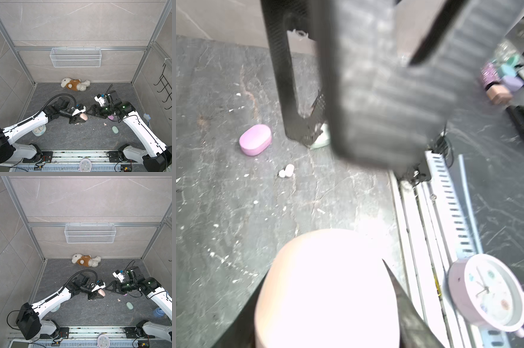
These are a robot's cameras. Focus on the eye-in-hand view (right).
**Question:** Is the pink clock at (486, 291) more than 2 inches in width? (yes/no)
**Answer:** Yes.

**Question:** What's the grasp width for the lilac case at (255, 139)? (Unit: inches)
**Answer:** About 2.4 inches across.

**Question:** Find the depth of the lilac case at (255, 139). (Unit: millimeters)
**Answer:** Estimated at 357 millimeters.

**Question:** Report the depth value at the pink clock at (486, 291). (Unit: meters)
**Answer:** Maybe 0.276 meters.

